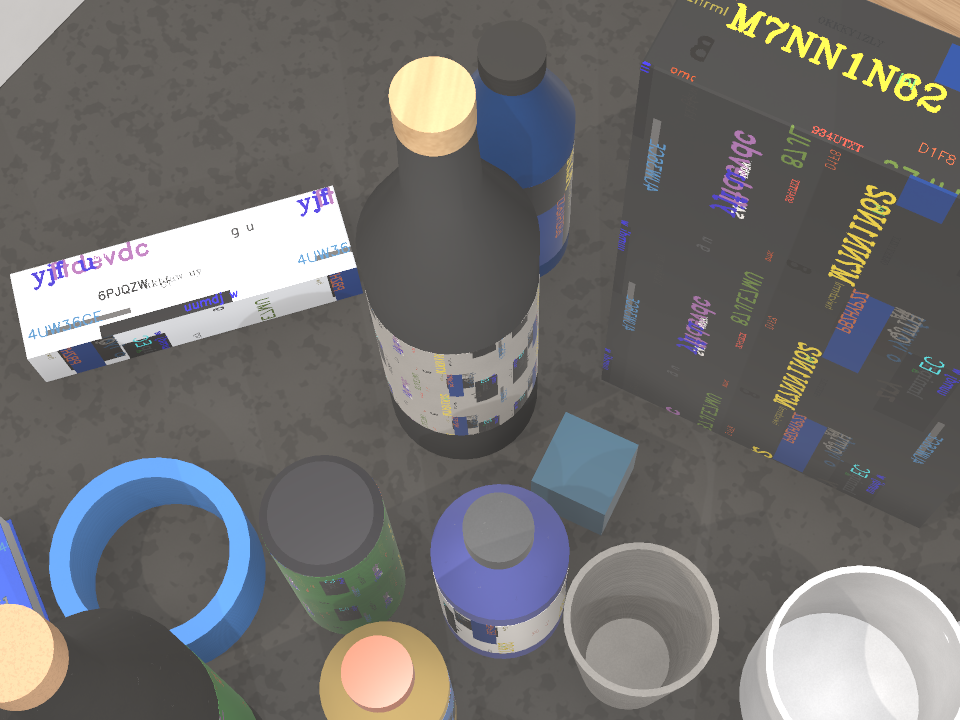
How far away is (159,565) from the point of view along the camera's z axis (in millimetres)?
800

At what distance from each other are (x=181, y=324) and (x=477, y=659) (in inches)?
8.97

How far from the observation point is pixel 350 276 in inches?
32.47

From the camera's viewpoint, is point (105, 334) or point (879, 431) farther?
point (105, 334)

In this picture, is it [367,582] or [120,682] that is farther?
[367,582]

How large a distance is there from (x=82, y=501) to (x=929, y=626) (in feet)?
1.307

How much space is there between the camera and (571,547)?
0.797 meters

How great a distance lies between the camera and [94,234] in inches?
34.10

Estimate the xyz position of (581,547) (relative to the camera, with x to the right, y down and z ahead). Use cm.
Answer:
(5.1, 9.4, 79.7)

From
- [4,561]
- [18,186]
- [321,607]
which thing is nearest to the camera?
[321,607]

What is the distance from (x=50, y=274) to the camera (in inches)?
32.24

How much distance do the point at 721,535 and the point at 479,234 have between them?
0.259 m

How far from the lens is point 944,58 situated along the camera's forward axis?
53.4 centimetres

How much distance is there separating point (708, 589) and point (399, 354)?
16.8 centimetres

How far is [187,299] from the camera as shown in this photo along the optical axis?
0.812m

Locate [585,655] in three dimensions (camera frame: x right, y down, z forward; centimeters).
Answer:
(5.1, 14.3, 77.1)

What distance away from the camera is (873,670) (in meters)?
0.767
